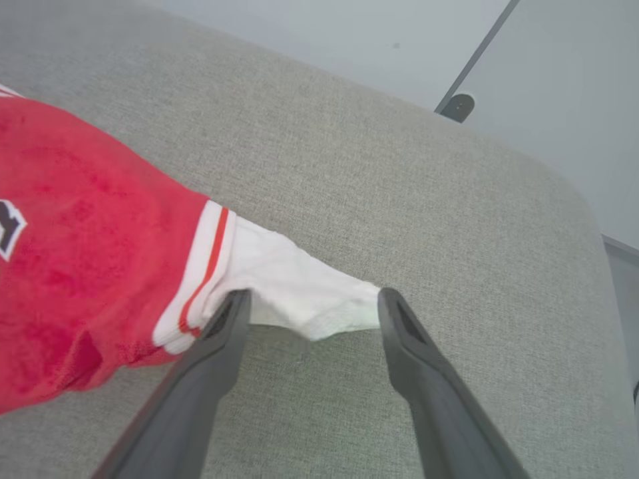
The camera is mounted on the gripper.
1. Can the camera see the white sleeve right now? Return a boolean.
True
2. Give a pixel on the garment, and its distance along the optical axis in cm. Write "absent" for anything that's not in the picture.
(50,253), 13.3 cm
